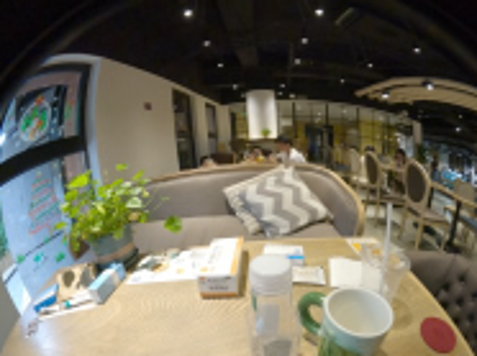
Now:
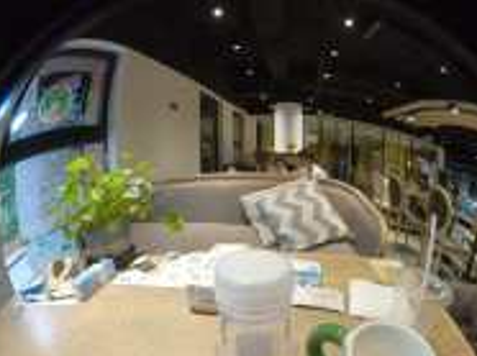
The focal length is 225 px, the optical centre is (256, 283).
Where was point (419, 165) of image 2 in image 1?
[396, 139]
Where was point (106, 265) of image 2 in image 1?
[117, 269]
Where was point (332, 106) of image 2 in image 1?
[304, 89]
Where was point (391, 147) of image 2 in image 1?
[366, 124]
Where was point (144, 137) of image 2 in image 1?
[123, 140]
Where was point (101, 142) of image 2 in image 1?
[82, 151]
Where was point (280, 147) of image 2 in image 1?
[255, 133]
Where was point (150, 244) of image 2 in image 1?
[142, 244]
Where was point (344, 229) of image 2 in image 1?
[324, 211]
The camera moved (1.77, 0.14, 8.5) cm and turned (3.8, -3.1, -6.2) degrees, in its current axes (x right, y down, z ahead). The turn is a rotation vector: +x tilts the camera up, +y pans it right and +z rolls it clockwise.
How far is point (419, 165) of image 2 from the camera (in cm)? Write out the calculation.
In image 1: (396, 139)
Lens distortion: too large to triangulate
Estimated depth ≈ 440.5 cm
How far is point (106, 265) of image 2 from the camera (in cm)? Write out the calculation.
In image 1: (117, 269)
Lens distortion: too large to triangulate
Estimated depth ≈ 40.8 cm
